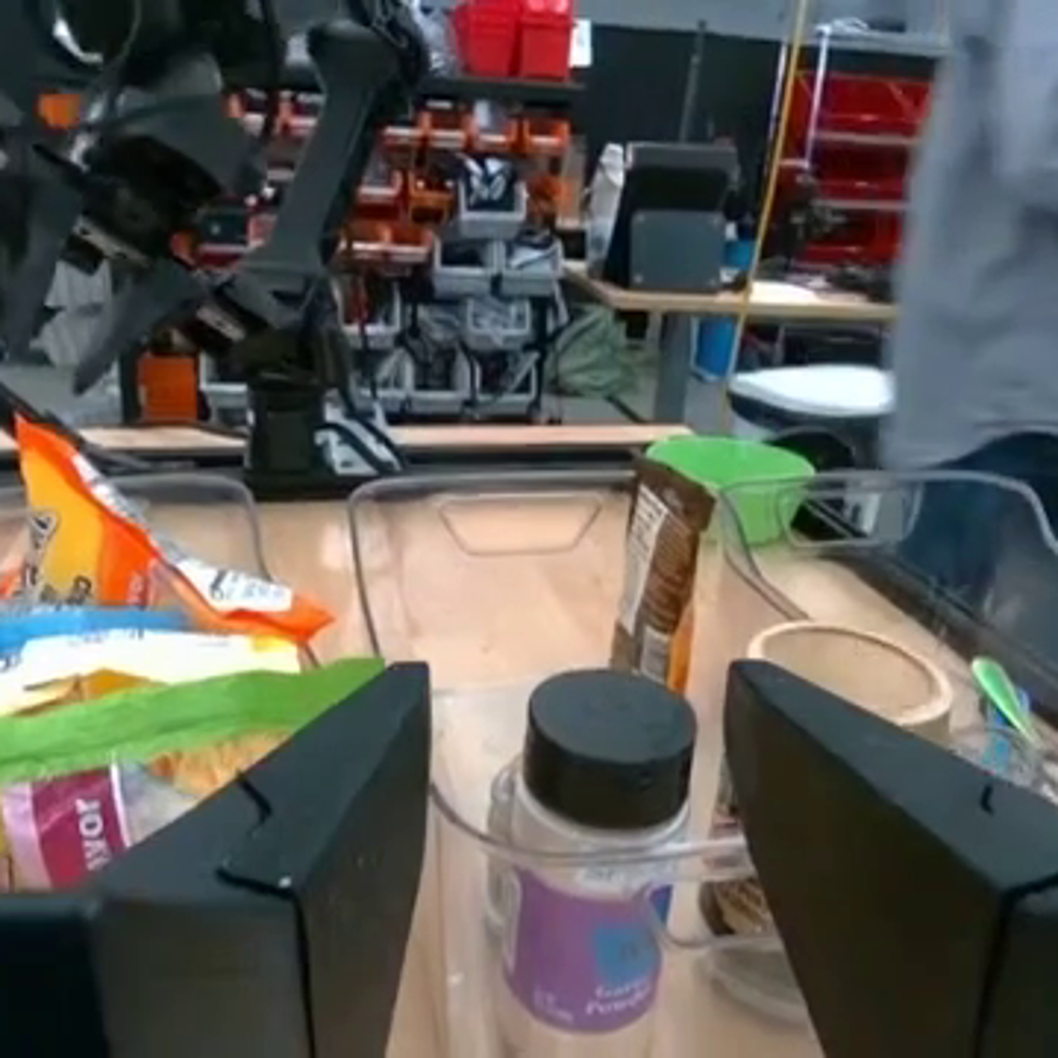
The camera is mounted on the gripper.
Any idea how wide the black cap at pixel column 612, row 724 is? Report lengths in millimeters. 41mm
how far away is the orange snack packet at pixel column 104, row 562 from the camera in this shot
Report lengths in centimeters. 31.4cm
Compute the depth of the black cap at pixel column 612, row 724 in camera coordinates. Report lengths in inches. 9.6in
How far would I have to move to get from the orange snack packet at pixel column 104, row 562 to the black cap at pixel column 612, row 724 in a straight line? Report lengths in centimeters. 17.8cm
